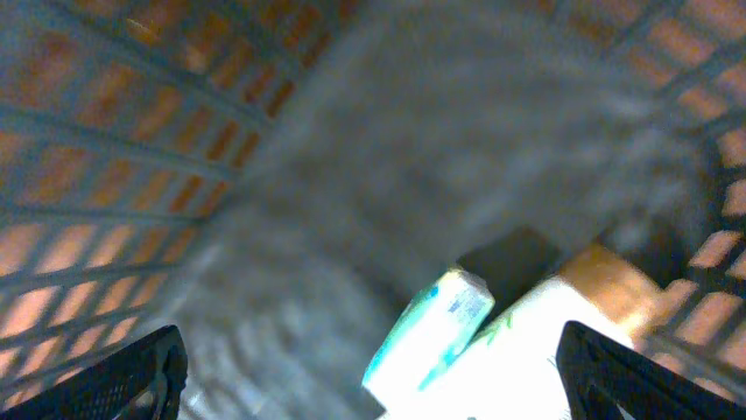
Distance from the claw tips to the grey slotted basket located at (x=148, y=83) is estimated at 13.7 centimeters.
